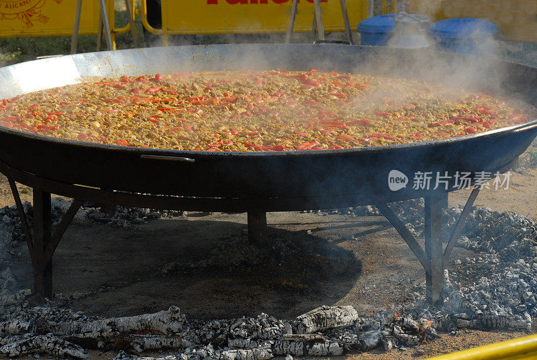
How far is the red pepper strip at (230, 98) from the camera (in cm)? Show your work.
Edges: (220, 100), (238, 96)
Real size ≈ 13.5 cm
Apparent size = √((238 - 220)² + (100 - 96)²) = 18 px
Focal length ≈ 570 px
Distance from the camera = focal length · real size / apparent size = 570 · 13.5 / 18 = 427.5 cm
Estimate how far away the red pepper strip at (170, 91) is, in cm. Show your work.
Edges: (160, 89), (177, 93)
Real size ≈ 13.7 cm
Apparent size = √((177 - 160)² + (93 - 89)²) = 17 px
Distance from the camera = focal length · real size / apparent size = 570 · 13.7 / 17 = 459.4 cm
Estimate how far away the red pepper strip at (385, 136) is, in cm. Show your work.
Edges: (374, 134), (396, 138)
Real size ≈ 12.8 cm
Apparent size = √((396 - 374)² + (138 - 134)²) = 22 px
Distance from the camera = focal length · real size / apparent size = 570 · 12.8 / 22 = 331.6 cm
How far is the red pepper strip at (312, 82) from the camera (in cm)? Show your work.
Edges: (301, 82), (320, 83)
Real size ≈ 15.4 cm
Apparent size = √((320 - 301)² + (83 - 82)²) = 19 px
Distance from the camera = focal length · real size / apparent size = 570 · 15.4 / 19 = 462.0 cm
